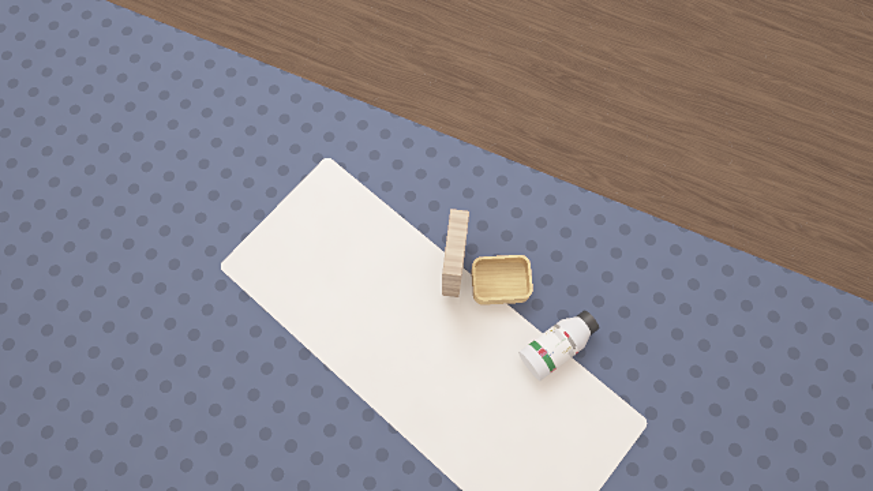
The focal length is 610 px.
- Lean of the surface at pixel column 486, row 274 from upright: 90°
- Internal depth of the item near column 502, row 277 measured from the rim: 1.1 inches
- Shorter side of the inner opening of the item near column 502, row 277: 2.0 inches
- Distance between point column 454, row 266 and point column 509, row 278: 5.7 inches
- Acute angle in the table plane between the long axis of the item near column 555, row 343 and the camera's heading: 56°
